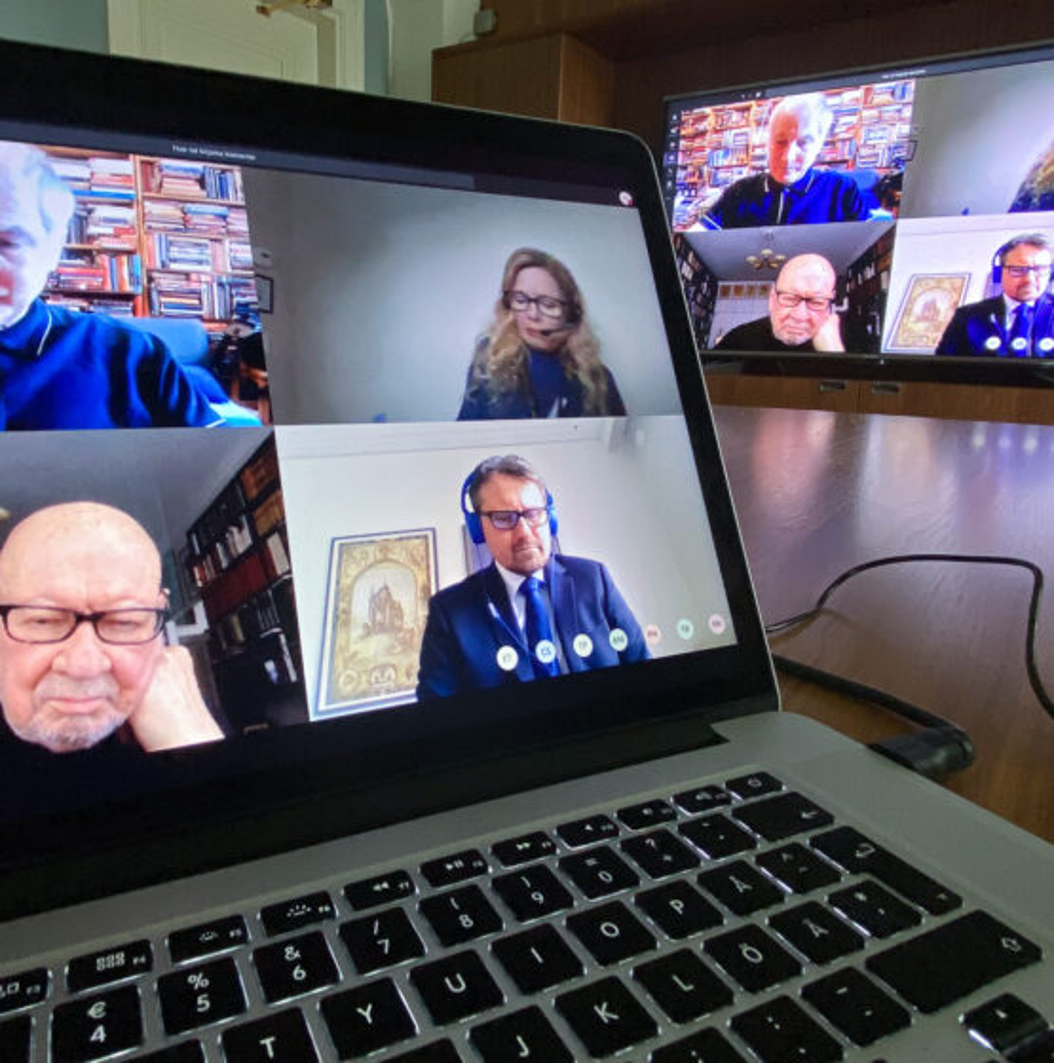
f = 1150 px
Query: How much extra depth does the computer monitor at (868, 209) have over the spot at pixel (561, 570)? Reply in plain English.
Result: It's 7 feet deeper.
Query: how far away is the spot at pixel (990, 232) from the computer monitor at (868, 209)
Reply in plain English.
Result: The distance is about 1 foot.
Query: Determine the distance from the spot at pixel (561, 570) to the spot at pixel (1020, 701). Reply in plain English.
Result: Roughly 1 foot in a straight line.
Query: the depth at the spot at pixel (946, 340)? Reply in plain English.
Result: Roughly 9 feet from the viewpoint.
